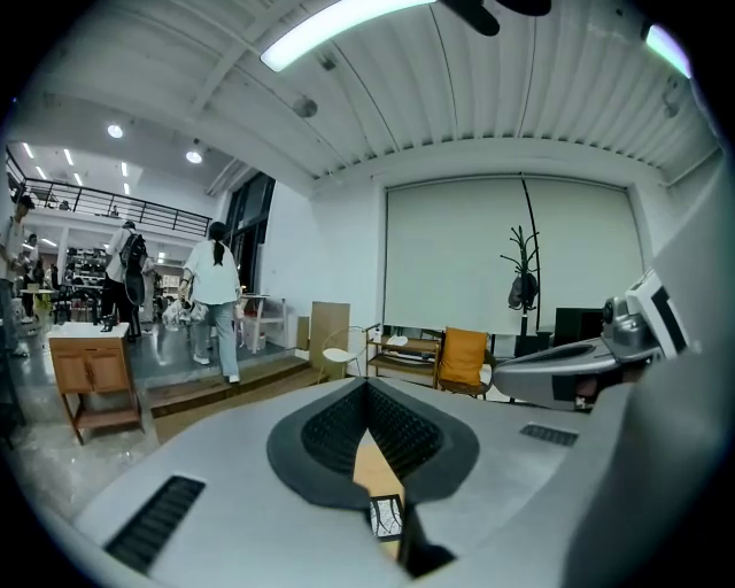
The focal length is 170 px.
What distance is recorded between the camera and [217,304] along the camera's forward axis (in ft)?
4.394

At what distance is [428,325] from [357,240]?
4.455ft

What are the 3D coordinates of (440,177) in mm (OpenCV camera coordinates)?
(953, -1492, 1901)

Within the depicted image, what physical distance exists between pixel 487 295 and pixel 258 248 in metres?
4.590

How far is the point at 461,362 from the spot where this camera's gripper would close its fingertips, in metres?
1.634

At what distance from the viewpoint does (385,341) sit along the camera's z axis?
1.653 m

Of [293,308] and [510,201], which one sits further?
[293,308]

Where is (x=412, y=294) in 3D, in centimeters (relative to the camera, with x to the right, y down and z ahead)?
(55.4, 1.6, 202.8)

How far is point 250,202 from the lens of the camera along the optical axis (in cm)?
419.4

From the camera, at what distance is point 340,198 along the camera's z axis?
7.686 ft

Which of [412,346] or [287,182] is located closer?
[412,346]

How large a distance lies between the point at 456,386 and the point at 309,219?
289.3 centimetres

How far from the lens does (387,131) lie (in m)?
1.540

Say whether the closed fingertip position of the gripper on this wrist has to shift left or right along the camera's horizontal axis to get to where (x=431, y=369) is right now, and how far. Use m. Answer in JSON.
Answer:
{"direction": "right", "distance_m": 0.600}

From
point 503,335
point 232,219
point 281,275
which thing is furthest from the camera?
point 232,219

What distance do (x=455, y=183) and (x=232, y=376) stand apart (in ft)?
10.756

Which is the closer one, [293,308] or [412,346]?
[412,346]

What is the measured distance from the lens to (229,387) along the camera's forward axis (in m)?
1.262

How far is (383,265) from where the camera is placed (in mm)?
2149

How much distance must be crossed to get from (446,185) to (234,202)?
6331 mm

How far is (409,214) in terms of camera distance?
2.099m

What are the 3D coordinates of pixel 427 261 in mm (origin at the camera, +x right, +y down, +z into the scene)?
(725, -378, 1971)

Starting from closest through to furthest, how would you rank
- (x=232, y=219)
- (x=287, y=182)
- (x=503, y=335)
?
(x=503, y=335) → (x=287, y=182) → (x=232, y=219)

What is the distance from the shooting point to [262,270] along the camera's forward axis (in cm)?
311.1

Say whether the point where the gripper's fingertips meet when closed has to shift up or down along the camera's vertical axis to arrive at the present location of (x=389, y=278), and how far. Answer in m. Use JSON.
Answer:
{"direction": "up", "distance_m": 0.240}

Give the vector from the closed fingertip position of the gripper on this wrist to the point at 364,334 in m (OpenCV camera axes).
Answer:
(-0.028, 0.449, 1.956)

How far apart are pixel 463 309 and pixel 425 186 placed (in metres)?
1.628
